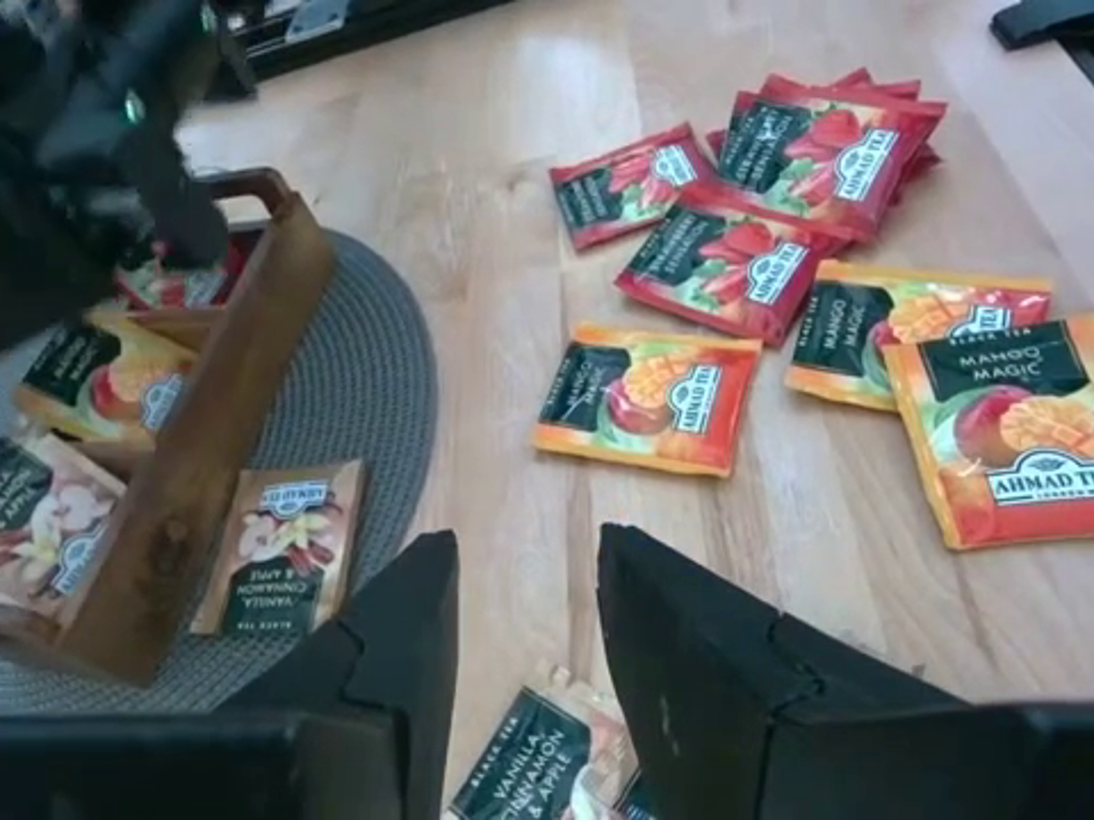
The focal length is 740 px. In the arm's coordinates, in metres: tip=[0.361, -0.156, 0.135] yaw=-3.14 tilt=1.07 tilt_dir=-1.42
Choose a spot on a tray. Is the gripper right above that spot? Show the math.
Tray: at (185, 422)
Spot straight below the gripper: (619, 788)
Offset right in the picture ≈ -0.158 m
Offset up in the picture ≈ 0.144 m
Picture right, in the arm's axes = (cos(yaw), sin(yaw)) = (cos(-3.14), sin(-3.14)) = (-1.000, -0.002)
Picture up, in the arm's axes = (-sin(yaw), cos(yaw)) = (0.002, -1.000)
Move = offset right · picture right + offset up · picture up = -0.158 · (-1.000, -0.002) + 0.144 · (0.002, -1.000) = (0.158, -0.144) m
Goal = tip + move = (0.361, -0.156) + (0.158, -0.144) = (0.519, -0.300) m
Distance to move = √(0.158² + (-0.144)²) = 0.214 m
Lined up (within 0.02 m)? 0.214 ≥ 0.02, so no
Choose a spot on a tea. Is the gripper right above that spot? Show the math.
Tea: at (1026, 429)
Spot straight below the gripper: (619, 788)
Offset right in the picture ≈ 0.141 m
Offset up in the picture ≈ 0.090 m
Picture right, in the arm's axes = (cos(yaw), sin(yaw)) = (cos(-3.14), sin(-3.14)) = (-1.000, -0.002)
Picture up, in the arm's axes = (-sin(yaw), cos(yaw)) = (0.002, -1.000)
Move = offset right · picture right + offset up · picture up = 0.141 · (-1.000, -0.002) + 0.090 · (0.002, -1.000) = (-0.141, -0.090) m
Goal = tip + move = (0.361, -0.156) + (-0.141, -0.090) = (0.220, -0.246) m
Distance to move = √((-0.141)² + (-0.090)²) = 0.167 m
Lined up (within 0.02 m)? 0.167 ≥ 0.02, so no
